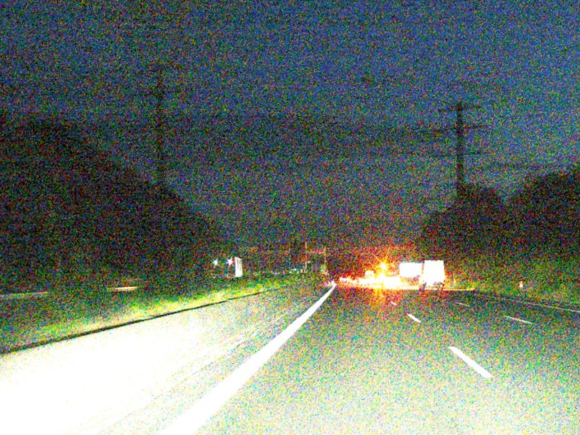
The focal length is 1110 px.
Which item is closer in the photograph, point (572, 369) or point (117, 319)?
point (117, 319)

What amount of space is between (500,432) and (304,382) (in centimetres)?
520

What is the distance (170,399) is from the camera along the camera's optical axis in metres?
13.4

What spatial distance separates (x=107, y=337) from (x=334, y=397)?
9.17ft

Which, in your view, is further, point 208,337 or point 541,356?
point 208,337

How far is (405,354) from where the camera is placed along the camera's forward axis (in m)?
20.4

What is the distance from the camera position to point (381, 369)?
1740cm

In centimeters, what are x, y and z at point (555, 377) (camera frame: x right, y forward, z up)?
(395, 1626, -227)

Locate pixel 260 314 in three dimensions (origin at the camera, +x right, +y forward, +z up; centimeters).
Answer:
(-87, 3317, -275)

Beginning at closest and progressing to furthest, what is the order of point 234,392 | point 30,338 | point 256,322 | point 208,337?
point 30,338, point 234,392, point 208,337, point 256,322

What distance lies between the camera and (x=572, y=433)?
10.5 meters

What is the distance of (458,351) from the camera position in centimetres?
2127

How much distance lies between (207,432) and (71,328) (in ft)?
9.81

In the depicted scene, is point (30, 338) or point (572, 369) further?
point (572, 369)

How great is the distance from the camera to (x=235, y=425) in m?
11.1

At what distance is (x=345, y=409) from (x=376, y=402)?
0.95m

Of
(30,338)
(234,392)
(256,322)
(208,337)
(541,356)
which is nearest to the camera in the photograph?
(30,338)

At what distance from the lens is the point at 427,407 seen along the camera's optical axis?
12464mm

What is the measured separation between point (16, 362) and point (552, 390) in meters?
7.34

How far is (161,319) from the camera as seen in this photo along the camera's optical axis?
55.6 ft

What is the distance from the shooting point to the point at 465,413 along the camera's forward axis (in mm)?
11946

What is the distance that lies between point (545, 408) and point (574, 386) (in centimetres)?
251

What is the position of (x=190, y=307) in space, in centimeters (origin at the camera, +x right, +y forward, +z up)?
(-184, 2098, -162)
